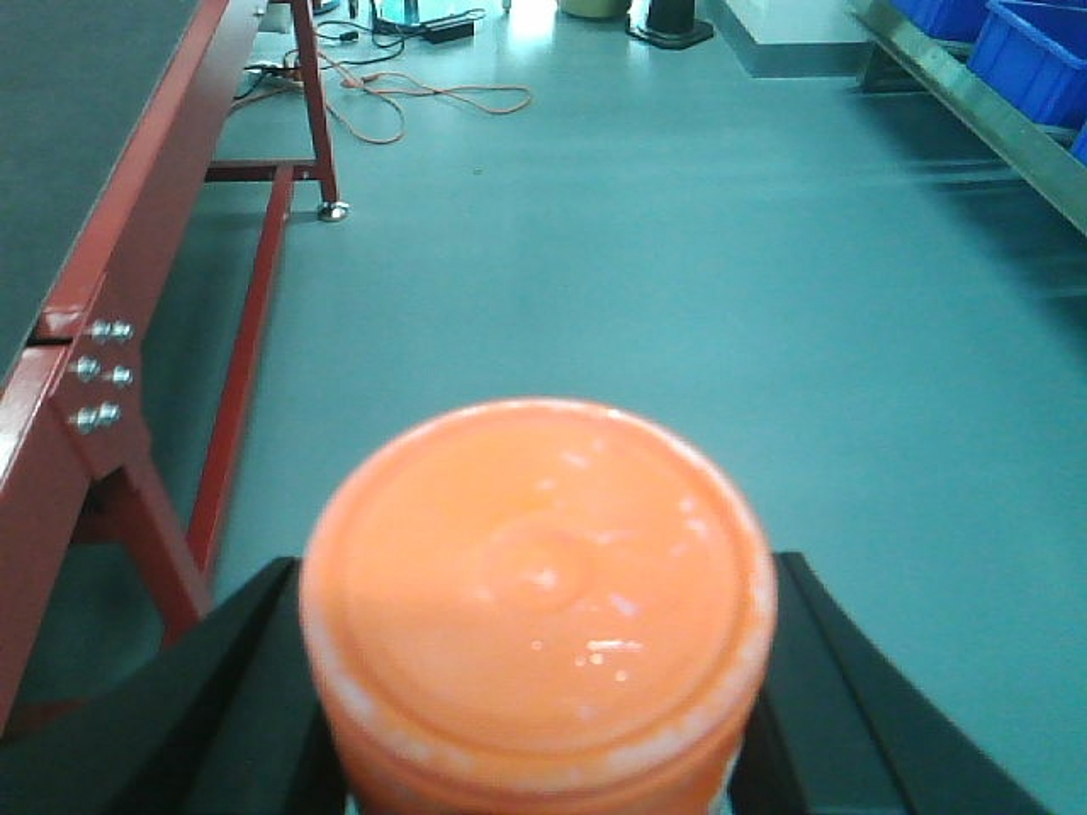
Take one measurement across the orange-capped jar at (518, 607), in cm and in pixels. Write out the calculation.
Actual span ≈ 5.0 cm
Opposite edges: (299, 607), (775, 607)
Apparent span = 775 − 299 = 476 px
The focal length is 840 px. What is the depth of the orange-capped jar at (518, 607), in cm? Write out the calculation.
Depth = focal length × actual span ÷ apparent span = 840 × 5.0 ÷ 476 = 8.8 cm
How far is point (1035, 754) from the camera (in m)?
1.173
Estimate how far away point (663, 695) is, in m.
0.083
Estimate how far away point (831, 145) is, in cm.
239.3
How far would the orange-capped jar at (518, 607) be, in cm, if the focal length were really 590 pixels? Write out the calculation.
Depth = focal length × actual span ÷ apparent span = 590 × 5.0 ÷ 476 = 6.2 cm
